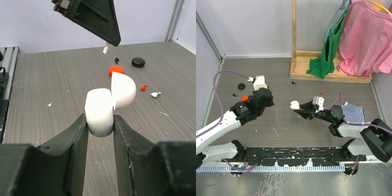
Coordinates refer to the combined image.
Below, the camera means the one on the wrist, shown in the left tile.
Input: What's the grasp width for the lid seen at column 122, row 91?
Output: 1.9 cm.
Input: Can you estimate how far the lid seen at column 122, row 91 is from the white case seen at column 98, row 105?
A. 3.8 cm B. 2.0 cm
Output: B
